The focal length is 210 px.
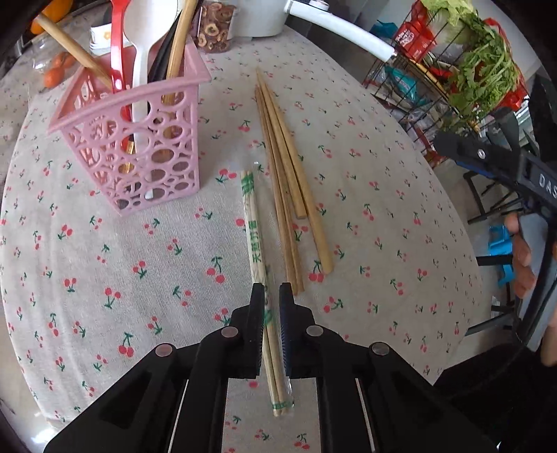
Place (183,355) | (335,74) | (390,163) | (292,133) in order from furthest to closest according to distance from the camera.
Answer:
1. (335,74)
2. (390,163)
3. (292,133)
4. (183,355)

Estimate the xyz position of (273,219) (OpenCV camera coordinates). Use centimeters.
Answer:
(0.1, -1.2, 16.7)

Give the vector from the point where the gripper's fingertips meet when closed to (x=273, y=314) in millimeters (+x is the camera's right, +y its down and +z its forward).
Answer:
(1, 20, 10)

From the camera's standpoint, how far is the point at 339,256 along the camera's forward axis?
0.172 m

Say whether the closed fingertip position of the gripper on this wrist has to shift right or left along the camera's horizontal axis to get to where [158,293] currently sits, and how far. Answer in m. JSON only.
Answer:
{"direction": "left", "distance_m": 0.077}

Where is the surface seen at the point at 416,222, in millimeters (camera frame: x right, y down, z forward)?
(171, -15, 211)

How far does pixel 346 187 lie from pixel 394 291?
11.2 centimetres

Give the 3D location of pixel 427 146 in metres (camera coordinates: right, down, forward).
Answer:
(0.369, -0.210, 0.377)

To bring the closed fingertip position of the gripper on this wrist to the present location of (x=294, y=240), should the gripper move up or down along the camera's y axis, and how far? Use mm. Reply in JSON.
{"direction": "up", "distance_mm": 31}

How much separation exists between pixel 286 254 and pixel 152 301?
102 mm

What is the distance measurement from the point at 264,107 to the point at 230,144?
0.070m

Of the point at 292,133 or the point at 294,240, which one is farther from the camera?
the point at 292,133

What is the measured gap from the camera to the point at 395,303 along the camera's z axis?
16.8 cm

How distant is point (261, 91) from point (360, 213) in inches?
7.29

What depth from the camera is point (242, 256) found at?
15.1cm

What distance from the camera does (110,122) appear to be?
0.065 metres

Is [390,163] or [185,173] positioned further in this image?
[390,163]

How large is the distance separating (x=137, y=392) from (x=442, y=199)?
379mm

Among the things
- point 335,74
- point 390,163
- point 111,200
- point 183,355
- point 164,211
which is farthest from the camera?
point 335,74

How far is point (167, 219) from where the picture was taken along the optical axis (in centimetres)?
14.5

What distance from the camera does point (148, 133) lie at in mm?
84

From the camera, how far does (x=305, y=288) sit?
15.5 cm

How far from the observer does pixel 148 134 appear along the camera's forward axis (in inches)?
3.32

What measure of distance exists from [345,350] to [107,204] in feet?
0.606

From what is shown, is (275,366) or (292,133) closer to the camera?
(275,366)

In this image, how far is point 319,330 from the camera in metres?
0.074

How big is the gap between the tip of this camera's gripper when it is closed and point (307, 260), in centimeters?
4.4
